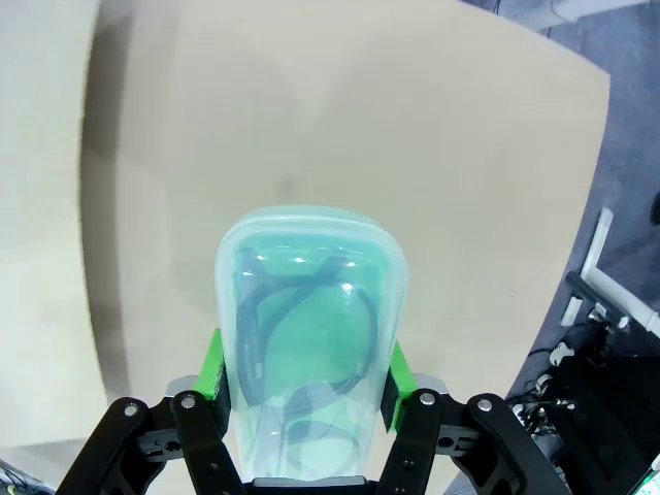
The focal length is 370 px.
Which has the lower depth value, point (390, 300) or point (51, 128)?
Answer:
Point (390, 300).
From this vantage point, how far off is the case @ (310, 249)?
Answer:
106 mm.
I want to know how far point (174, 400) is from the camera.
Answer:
96 mm.
